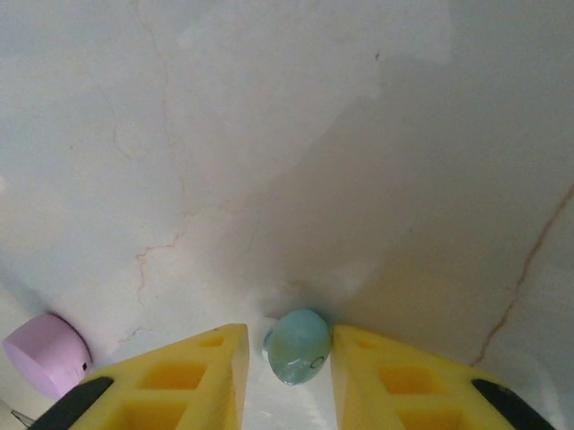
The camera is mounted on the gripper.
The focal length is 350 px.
What depth does the camera see the light blue earbud at? (in mm) Format: JSON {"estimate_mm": 86}
Give me the width of the light blue earbud, please. (in mm) Format: JSON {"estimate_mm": 18}
